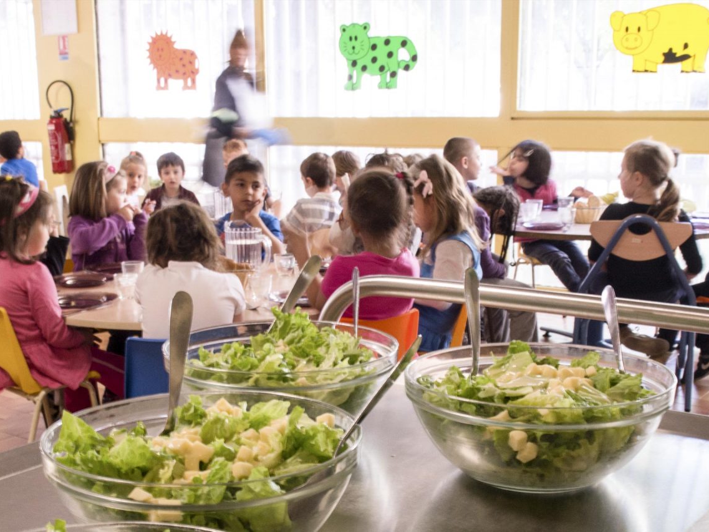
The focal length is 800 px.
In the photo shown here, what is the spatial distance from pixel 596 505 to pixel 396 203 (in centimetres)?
226

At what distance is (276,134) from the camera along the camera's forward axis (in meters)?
7.31

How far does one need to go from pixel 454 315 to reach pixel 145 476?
101 inches

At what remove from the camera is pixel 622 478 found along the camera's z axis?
2.88 ft

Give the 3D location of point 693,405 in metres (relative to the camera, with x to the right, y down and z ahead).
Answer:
(1.63, 0.67, 3.90)

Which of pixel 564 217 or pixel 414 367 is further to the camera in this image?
pixel 564 217

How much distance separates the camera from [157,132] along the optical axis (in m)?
8.02

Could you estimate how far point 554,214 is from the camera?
16.5 ft

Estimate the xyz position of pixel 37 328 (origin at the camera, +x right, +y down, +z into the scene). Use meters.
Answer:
(-1.17, 0.23, 2.95)

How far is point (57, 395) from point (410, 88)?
4287mm

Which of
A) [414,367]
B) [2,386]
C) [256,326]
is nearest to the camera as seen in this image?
[414,367]

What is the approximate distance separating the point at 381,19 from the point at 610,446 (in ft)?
20.2

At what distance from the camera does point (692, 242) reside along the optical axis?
3996mm

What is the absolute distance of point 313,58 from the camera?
6998 mm

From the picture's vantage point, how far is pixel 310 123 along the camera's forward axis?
7083 millimetres

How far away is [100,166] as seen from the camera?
4079 mm

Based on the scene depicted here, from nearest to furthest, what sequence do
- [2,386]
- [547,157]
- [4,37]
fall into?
[2,386]
[547,157]
[4,37]

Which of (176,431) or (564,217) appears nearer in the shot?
(176,431)

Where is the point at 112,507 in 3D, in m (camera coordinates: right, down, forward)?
(-0.19, 0.19, 0.64)

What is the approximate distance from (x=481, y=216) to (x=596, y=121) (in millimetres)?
2397

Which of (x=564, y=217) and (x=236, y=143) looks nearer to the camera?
(x=564, y=217)

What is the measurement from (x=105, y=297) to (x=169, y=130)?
514 centimetres

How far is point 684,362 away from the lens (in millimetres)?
3894
